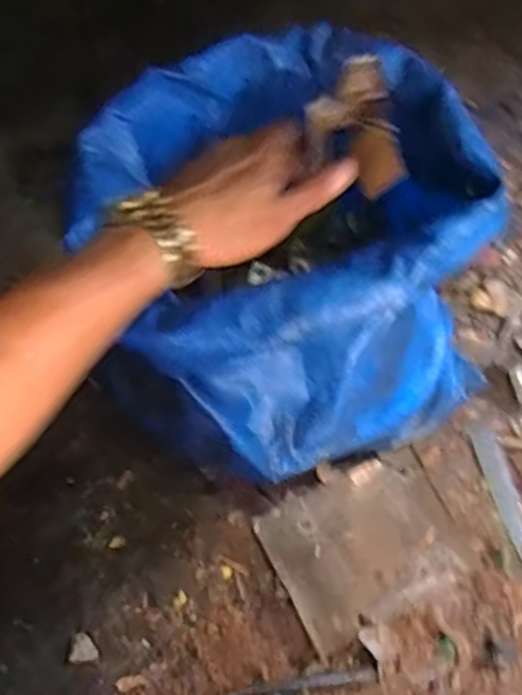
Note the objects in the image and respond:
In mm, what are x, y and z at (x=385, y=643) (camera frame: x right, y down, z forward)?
(132, 316, 746)

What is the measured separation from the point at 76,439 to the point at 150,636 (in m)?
0.263

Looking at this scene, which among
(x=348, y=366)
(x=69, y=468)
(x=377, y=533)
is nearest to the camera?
(x=348, y=366)

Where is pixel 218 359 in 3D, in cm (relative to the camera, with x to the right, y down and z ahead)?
(-3.5, 1.1, 60.9)

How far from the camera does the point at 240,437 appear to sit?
674 millimetres

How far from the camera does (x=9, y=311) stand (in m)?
0.409

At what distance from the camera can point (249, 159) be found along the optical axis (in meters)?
0.484

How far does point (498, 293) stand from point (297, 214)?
582mm

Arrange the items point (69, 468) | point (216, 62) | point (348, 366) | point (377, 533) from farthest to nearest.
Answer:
point (69, 468), point (377, 533), point (216, 62), point (348, 366)

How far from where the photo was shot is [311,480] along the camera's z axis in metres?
0.828

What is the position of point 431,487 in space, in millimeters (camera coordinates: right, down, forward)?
(201, 164, 833)

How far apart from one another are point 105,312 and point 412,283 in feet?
0.828

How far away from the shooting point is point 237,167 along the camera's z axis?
1.560 feet

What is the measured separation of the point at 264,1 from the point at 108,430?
1086 millimetres

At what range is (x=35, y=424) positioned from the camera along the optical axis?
1.398 ft

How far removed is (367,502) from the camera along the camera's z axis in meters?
0.817

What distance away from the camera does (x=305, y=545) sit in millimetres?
789

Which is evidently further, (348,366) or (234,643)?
(234,643)

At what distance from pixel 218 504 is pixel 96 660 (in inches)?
8.16

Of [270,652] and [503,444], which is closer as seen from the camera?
[270,652]

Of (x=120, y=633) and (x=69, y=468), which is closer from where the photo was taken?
(x=120, y=633)

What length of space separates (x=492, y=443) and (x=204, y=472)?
348mm

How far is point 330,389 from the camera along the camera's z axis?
2.170 ft
